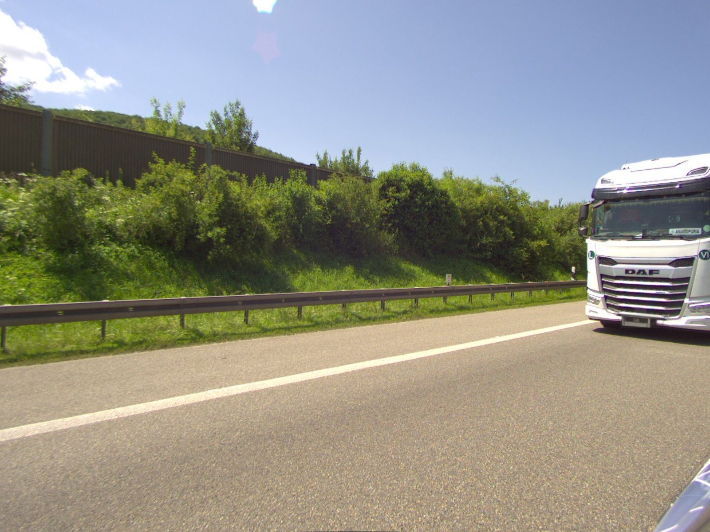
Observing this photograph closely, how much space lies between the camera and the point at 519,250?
21808mm

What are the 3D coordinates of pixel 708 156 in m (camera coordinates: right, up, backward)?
(7.05, 2.10, -8.77)

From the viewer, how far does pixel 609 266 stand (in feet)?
31.3

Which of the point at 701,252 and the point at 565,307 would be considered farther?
the point at 565,307

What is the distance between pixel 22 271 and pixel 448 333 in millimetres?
9180

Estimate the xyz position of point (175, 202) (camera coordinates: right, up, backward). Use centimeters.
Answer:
(-470, 160, -1155)

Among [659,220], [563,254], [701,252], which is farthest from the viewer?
[563,254]

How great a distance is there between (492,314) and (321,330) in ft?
17.9

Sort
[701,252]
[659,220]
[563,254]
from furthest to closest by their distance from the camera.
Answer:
[563,254]
[659,220]
[701,252]

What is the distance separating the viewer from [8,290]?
8.95 meters

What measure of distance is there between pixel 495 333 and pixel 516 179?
16.0 meters

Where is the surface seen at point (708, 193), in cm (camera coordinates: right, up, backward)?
(676, 133, -841)

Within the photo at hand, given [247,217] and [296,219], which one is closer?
[247,217]

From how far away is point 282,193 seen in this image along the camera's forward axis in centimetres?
1488

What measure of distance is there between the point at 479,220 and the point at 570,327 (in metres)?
12.4

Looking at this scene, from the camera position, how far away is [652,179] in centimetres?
910

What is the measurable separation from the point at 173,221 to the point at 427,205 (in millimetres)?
10867

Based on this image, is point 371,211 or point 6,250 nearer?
point 6,250

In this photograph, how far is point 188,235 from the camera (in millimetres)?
12401

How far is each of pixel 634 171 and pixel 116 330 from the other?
425 inches

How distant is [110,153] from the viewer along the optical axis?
561 inches

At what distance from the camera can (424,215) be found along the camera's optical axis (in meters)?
19.3

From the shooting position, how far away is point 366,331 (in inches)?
359
